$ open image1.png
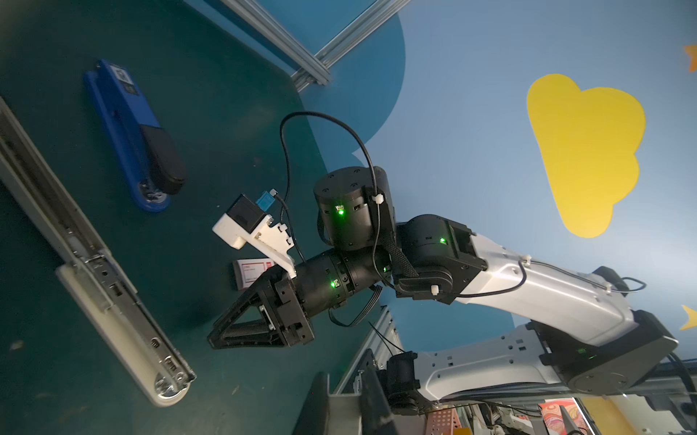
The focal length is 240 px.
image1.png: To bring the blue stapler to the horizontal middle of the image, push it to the right.
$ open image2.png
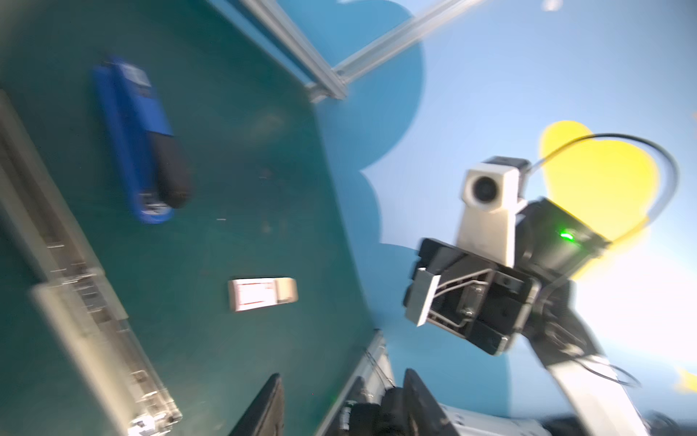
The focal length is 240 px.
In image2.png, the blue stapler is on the left.
